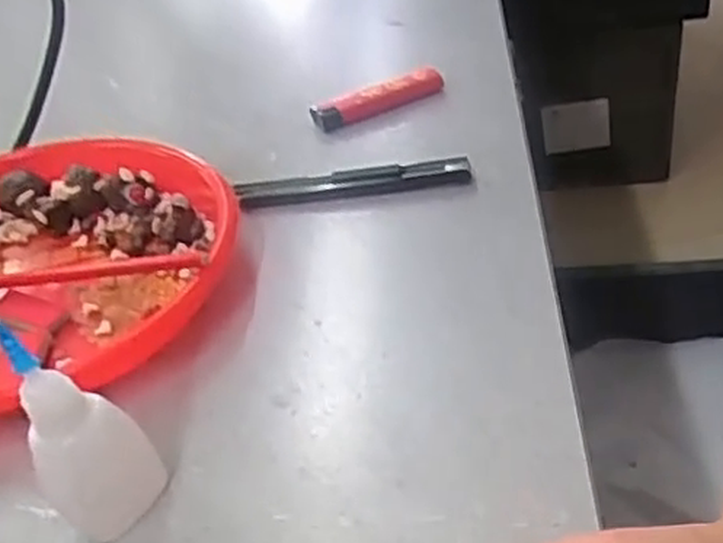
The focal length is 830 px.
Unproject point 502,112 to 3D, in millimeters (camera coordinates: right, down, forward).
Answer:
(88, -96, 513)

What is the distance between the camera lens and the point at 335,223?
0.44m

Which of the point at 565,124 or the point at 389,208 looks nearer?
the point at 389,208

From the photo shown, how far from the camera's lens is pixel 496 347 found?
350 mm

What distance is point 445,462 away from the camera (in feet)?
1.02

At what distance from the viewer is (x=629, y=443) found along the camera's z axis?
33.81 inches

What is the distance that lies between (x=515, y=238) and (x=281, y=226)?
121 millimetres

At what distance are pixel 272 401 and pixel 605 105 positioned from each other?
148.4 centimetres

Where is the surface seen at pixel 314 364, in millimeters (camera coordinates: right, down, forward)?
(-18, 40, 361)

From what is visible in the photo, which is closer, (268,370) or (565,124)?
(268,370)

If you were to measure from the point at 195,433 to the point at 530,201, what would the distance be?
201 mm

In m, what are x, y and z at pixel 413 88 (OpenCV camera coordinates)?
(0.034, -0.110, 0.520)

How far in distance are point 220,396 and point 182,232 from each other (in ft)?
0.35

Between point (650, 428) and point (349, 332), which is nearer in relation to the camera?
point (349, 332)

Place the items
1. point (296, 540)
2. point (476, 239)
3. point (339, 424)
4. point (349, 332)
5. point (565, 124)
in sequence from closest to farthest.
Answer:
point (296, 540)
point (339, 424)
point (349, 332)
point (476, 239)
point (565, 124)

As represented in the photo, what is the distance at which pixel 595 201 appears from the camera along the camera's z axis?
1788mm

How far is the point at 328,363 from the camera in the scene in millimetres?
360

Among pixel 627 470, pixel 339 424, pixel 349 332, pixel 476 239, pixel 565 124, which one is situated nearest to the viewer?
pixel 339 424

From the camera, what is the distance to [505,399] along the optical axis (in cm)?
32.8

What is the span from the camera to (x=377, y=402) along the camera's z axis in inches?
13.34

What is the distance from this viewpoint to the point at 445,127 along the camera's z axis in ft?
1.60

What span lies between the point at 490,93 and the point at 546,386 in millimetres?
270

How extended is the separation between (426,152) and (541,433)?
21.3 cm
